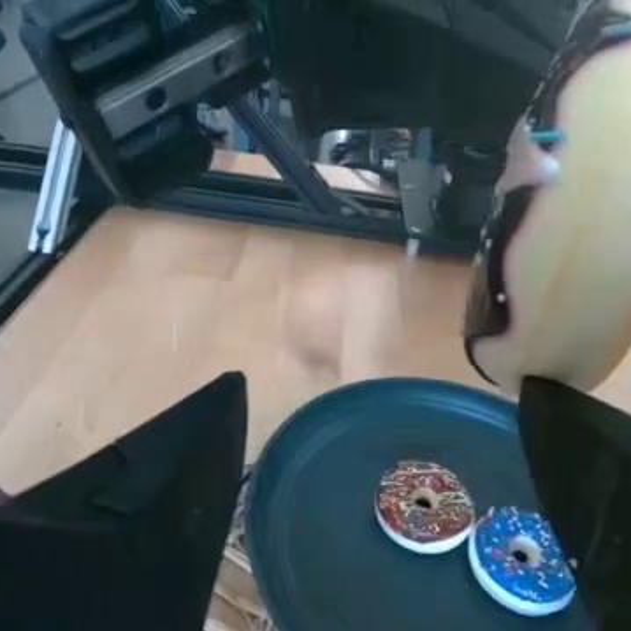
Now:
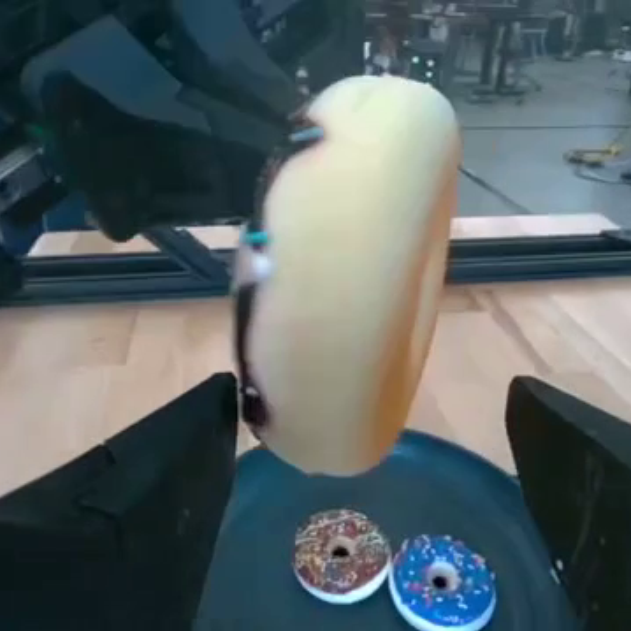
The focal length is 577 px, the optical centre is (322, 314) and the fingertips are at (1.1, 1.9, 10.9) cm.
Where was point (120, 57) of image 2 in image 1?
out of view
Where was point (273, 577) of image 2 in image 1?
[353, 510]
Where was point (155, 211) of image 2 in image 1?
[358, 112]
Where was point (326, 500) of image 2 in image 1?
[416, 450]
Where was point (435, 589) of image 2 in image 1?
[516, 561]
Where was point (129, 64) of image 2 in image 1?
out of view
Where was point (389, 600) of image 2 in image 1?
[466, 560]
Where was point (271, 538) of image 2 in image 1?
[359, 471]
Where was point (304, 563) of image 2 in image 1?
[388, 504]
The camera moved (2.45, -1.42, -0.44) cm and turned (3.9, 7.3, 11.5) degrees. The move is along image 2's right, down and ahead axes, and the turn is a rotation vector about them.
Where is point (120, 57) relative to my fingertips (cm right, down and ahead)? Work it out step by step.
Same point in image 1: out of view, so can't triangulate
Depth by eye ≈ 14.9 cm
Right of the camera = (x − centre x) × depth / focal length = (120 − 322) × 14.9 / 577 = -5.2 cm
Down from the camera = (y − centre y) × depth / focal length = (57 − 314) × 14.9 / 577 = -6.6 cm
From the fingertips = (right, down, depth) − fingertips = (-5.2, -6.6, 14.9) − (1.1, 1.9, 10.9) = (-6.3, -8.5, 4.0) cm
If I closed now, would that point be between the fingertips? no
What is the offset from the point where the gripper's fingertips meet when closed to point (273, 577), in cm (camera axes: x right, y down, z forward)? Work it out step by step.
Same point in image 1: (353, 510)
Lens distortion: small
With the camera's turn undone = (353, 510) rotated by (-3.9, -7.3, -11.5) degrees = (323, 551)
Disparity in x = 323 − 273 = 50 px
Pixels from centre = 323 − 322 = 1 px
Depth = (focal length × move right − pixels from centre × move ahead) / disparity = (577 × 2.45 − 1 × (-0.44)) / 50 = (1413.65 − (-0.44)) / 50 = 1414.09 / 50 = 28.3 cm
Right of the camera = (x − centre x) × depth / focal length = (273 − 322) × 28.3 / 577 = -2.4 cm
Down from the camera = (y − centre y) × depth / focal length = (577 − 314) × 28.3 / 577 = 12.9 cm
From the fingertips = (right, down, depth) − fingertips = (-2.4, 12.9, 28.3) − (1.1, 1.9, 10.9) = (-3.5, 11.0, 17.4) cm
If I closed now, would that point be between the fingertips? no
